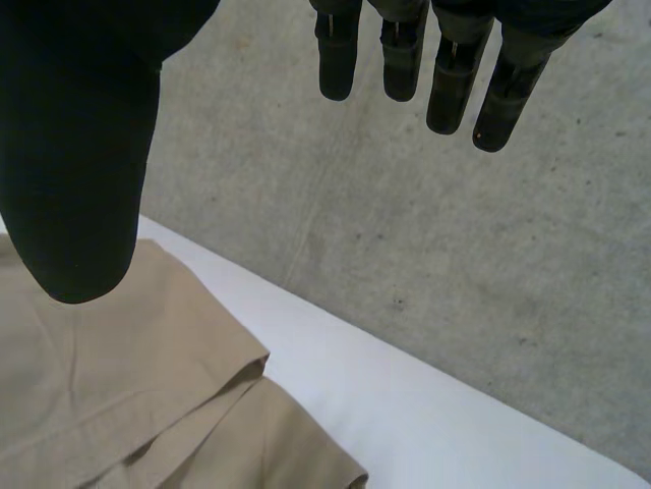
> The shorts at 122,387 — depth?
28.7cm
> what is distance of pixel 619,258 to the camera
58.5cm
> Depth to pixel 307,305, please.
73.9cm
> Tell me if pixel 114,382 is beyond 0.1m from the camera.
yes
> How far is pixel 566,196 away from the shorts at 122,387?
62.8cm
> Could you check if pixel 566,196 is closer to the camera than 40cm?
no
